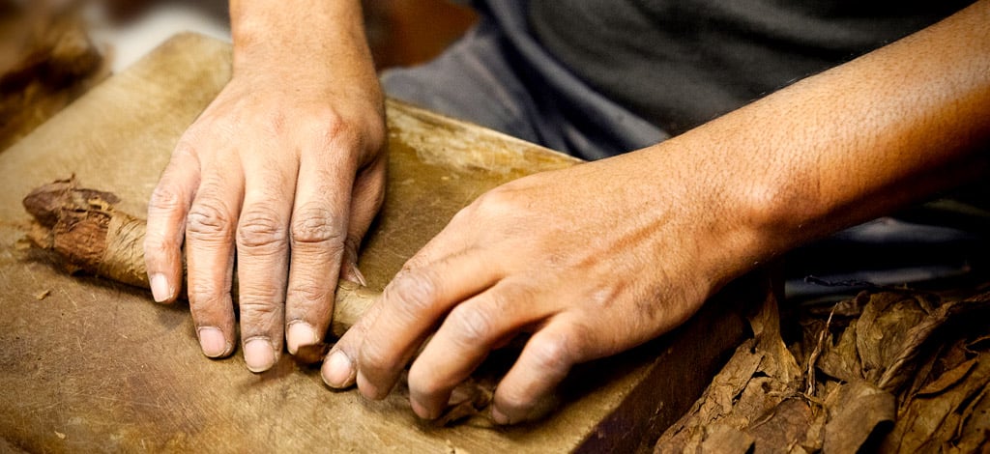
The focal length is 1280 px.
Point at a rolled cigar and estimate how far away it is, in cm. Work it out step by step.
Location: (125, 240)
Endpoints: (24, 207), (363, 314)
Size in pixels = sqrt((363 - 24)^2 + (314 - 207)^2) = 355 px
True size: about 16.5 cm
Distance from the camera = focal length * true size / size in pixels = 1280 * 16.5 / 355 = 59.5 cm
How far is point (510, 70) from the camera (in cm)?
77.4
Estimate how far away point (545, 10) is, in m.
0.71
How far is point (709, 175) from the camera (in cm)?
53.8
